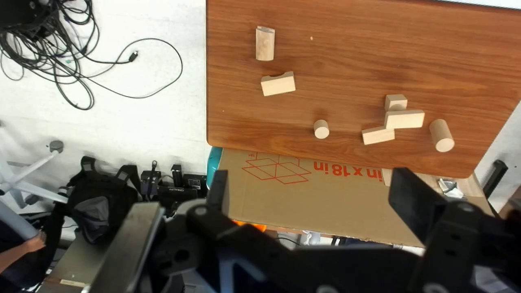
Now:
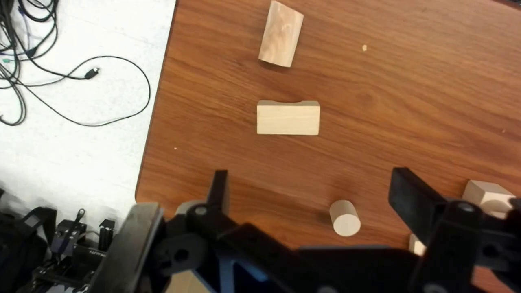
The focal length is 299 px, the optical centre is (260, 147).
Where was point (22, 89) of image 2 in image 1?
[86, 80]
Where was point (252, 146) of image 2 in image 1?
[264, 101]
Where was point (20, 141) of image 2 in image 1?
[95, 121]
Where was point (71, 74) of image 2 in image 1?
[118, 60]
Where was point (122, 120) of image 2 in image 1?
[165, 88]
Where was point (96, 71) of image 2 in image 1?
[136, 53]
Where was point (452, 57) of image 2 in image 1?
[359, 32]
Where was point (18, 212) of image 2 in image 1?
[109, 172]
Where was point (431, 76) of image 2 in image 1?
[350, 45]
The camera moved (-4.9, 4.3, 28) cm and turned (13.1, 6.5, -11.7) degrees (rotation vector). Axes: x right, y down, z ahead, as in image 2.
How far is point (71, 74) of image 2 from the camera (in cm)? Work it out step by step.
Same point in image 1: (118, 60)
Lens distortion: small
Without the rotation = (118, 60) rotated by (-13.1, -6.5, 11.7) degrees = (97, 97)
Shift in x = 97 - 71 = 26 px
Pixels from centre = 97 - 260 = -163 px
Depth = (focal length * move right - pixels from centre * move ahead) / shift = (299 * (-4.9) - (-163) * 28) / 26 = (-1465.1 - (-4564)) / 26 = 3098.9 / 26 = 119.2 cm
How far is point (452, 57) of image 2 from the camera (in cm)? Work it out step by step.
Same point in image 1: (359, 32)
Lens distortion: small
Without the rotation = (359, 32) rotated by (-13.1, -6.5, 11.7) degrees = (331, 124)
Shift in x = 331 - 452 = -121 px
Pixels from centre = 331 - 260 = 71 px
Depth = (focal length * move right - pixels from centre * move ahead) / shift = (299 * (-4.9) - 71 * 28) / (-121) = (-1465.1 - 1988) / (-121) = -3453.1 / (-121) = 28.5 cm
